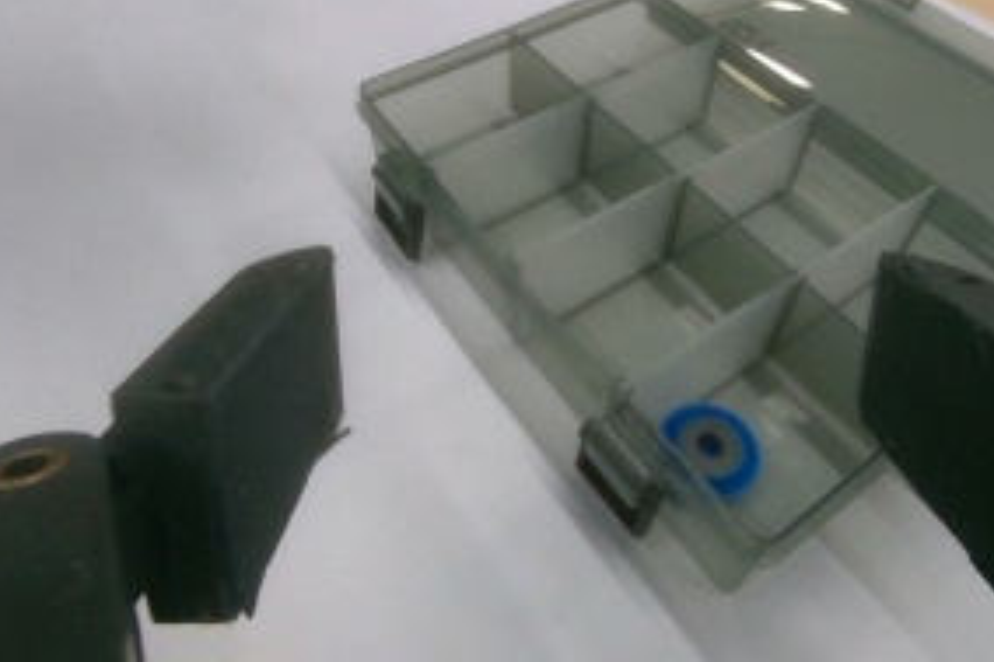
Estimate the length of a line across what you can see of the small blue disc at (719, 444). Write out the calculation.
Physical size: about 2.7 cm
Endpoints: (682, 407), (754, 479)
Apparent size = sqrt((754 - 682)^2 + (479 - 407)^2) = 102 px
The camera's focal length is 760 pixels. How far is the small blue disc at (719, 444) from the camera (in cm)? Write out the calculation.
Depth = focal length * physical size / apparent size = 760 * 2.7 / 102 = 20.1 cm
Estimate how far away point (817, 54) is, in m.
0.352
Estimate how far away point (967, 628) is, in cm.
19.3
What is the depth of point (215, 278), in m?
0.262
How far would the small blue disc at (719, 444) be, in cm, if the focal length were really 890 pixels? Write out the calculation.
Depth = focal length * physical size / apparent size = 890 * 2.7 / 102 = 23.6 cm
